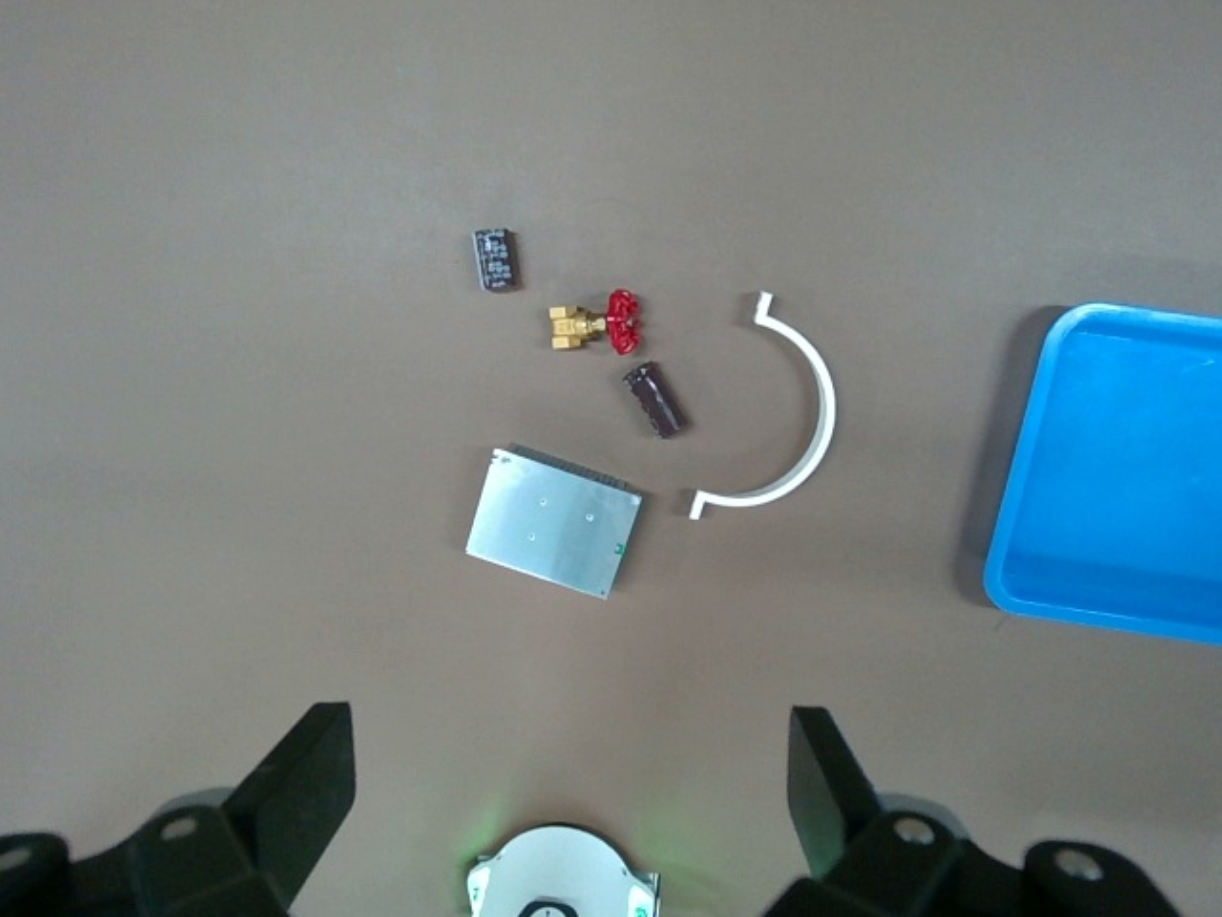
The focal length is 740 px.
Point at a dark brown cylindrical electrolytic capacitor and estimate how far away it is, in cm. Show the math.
Location: (646, 383)
Edge pixels: (637, 367), (677, 430)
Apparent span = sqrt((677 - 637)^2 + (430 - 367)^2) = 75 px
Physical span ≈ 6.2 cm
Depth = focal length * physical span / apparent span = 740 * 6.2 / 75 = 61.2 cm
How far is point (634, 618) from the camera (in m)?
0.685
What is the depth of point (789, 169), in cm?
59.3
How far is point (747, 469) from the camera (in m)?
0.648
